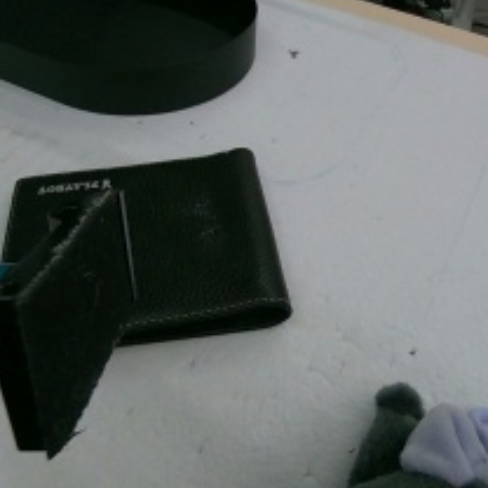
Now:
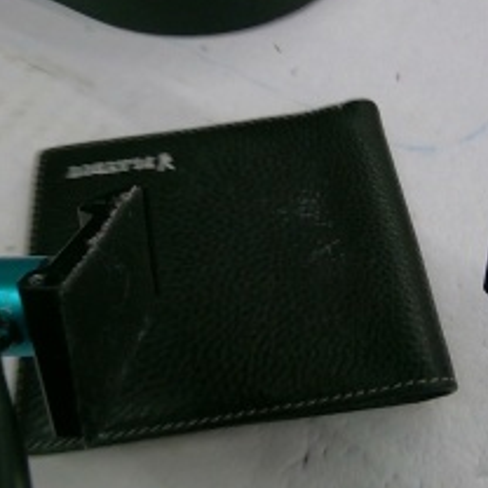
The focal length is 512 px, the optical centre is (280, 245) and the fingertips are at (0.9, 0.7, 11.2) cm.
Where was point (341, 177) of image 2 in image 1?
[224, 191]
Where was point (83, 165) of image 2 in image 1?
[49, 186]
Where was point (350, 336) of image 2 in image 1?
[221, 277]
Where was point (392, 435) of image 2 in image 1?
[252, 348]
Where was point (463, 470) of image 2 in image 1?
[299, 367]
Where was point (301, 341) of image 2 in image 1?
[188, 281]
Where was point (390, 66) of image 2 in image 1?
[269, 134]
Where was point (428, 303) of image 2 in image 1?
[274, 259]
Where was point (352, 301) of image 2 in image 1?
[224, 258]
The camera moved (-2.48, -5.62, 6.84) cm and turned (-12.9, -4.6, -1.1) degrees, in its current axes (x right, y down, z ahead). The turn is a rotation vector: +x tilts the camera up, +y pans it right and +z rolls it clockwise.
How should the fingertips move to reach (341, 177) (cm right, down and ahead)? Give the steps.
Match in image 1: (224, 191)
Lens distortion: small
Corrected for the turn = (224, 191) rotated by (12.9, 4.6, 1.1) degrees = (266, 69)
Parallax in y = 69 - 177 = -108 px
Pixels from centre = 69 - 245 = -176 px
Depth = (focal length * move down - pixels from centre * move ahead) / parallax = (512 * (-5.62) - (-176) * 6.84) / (-108) = (-2877.44 - (-1203.84)) / (-108) = -1673.6 / (-108) = 15.5 cm
Right of the camera = (x - centre x) * depth / focal length = (341 - 280) * 15.5 / 512 = 1.8 cm
Down from the camera = (y - centre y) * depth / focal length = (177 - 245) * 15.5 / 512 = -2.1 cm
From the fingertips = (right, down, depth) - fingertips = (1.8, -2.1, 15.5) - (0.9, 0.7, 11.2) = (0.9, -2.8, 4.3) cm
Between the fingers? no
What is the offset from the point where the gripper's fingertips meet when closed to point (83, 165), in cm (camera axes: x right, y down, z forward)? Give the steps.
Match in image 1: (49, 186)
Lens distortion: small
Corrected for the turn = (49, 186) rotated by (12.9, 4.6, 1.1) degrees = (88, 64)
Parallax in y = 64 - 165 = -101 px
Pixels from centre = 64 - 245 = -181 px
Depth = (focal length * move down - pixels from centre * move ahead) / parallax = (512 * (-5.62) - (-181) * 6.84) / (-101) = (-2877.44 - (-1238.04)) / (-101) = -1639.4 / (-101) = 16.2 cm
Right of the camera = (x - centre x) * depth / focal length = (83 - 280) * 16.2 / 512 = -6.2 cm
Down from the camera = (y - centre y) * depth / focal length = (165 - 245) * 16.2 / 512 = -2.5 cm
From the fingertips = (right, down, depth) - fingertips = (-6.2, -2.5, 16.2) - (0.9, 0.7, 11.2) = (-7.1, -3.2, 5.0) cm
Between the fingers? no
